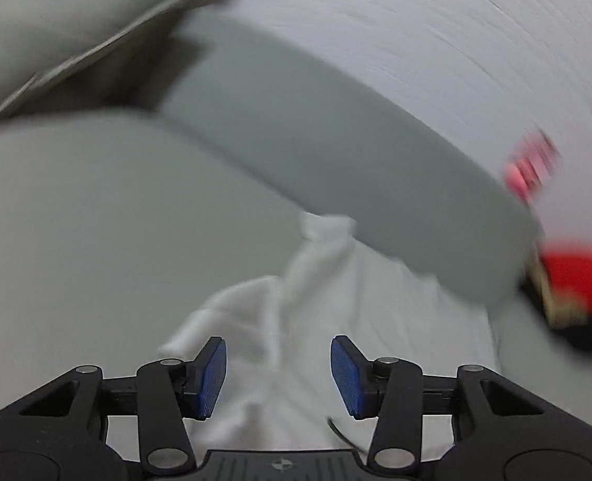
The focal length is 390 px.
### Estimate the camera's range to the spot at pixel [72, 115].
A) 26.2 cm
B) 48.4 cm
B) 48.4 cm

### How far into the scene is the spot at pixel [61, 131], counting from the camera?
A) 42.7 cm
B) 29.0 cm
A) 42.7 cm

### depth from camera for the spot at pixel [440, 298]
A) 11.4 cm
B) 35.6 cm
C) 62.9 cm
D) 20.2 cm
C) 62.9 cm

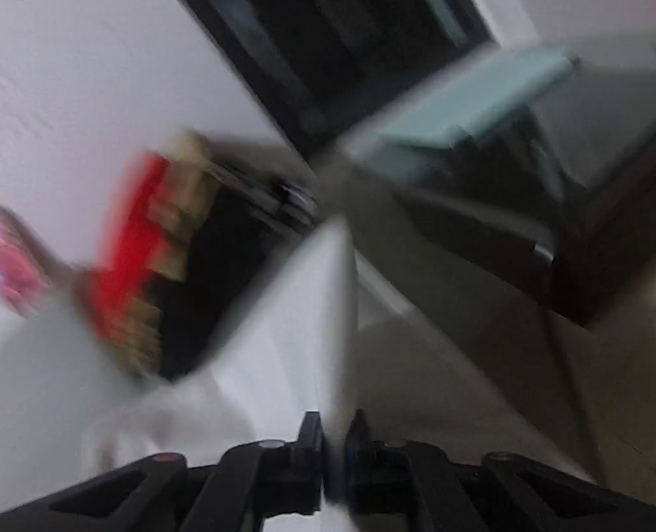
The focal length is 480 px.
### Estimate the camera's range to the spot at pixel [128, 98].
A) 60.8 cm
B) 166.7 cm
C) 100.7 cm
A) 60.8 cm

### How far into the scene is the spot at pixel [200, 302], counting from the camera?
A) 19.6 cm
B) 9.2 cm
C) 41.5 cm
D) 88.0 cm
C) 41.5 cm

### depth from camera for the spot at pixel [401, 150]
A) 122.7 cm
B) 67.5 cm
B) 67.5 cm

